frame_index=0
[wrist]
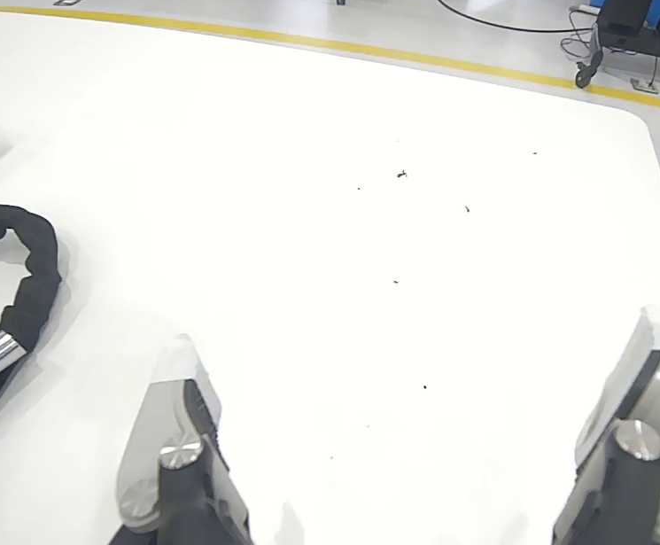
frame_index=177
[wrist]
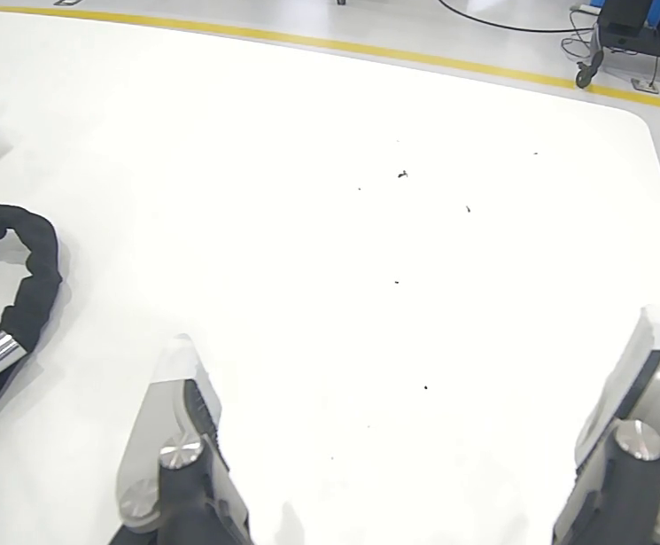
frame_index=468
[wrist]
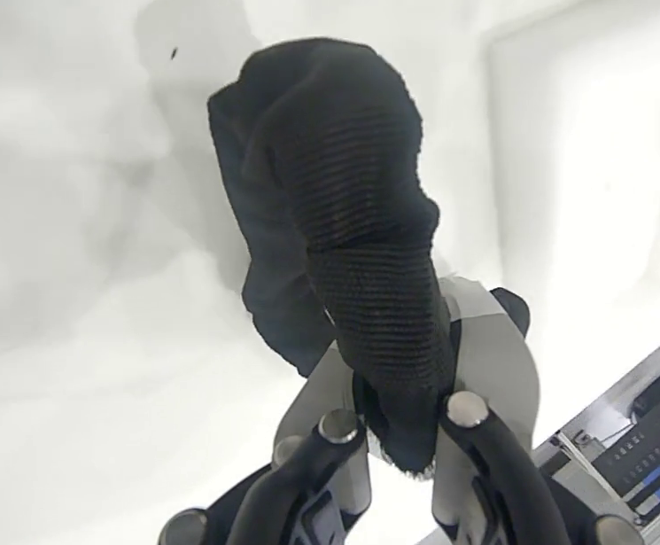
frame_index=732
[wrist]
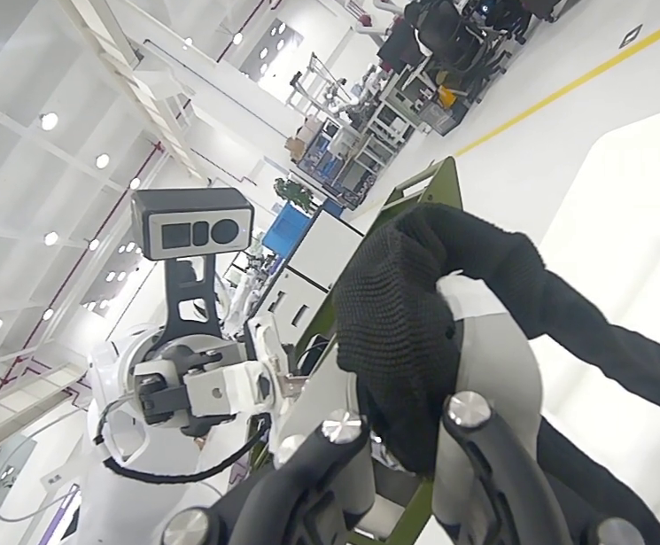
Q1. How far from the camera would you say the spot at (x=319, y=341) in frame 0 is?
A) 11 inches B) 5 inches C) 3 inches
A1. A)

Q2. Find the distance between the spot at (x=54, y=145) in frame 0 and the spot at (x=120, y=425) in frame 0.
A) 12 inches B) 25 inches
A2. A)

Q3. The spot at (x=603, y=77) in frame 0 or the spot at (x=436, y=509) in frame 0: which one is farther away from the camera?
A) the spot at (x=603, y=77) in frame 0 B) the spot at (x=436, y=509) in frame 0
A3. A)

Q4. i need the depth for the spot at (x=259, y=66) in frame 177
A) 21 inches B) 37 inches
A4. A)

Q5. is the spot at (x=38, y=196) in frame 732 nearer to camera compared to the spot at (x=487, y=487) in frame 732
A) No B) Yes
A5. A)

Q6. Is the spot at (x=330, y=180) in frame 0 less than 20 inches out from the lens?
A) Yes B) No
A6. A)

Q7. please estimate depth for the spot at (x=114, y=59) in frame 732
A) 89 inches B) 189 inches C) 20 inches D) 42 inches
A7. B)

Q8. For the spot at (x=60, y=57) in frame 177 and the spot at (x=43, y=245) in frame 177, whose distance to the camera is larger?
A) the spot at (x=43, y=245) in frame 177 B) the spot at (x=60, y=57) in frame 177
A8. B)

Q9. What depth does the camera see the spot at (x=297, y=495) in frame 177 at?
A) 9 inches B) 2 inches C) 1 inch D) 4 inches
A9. A)

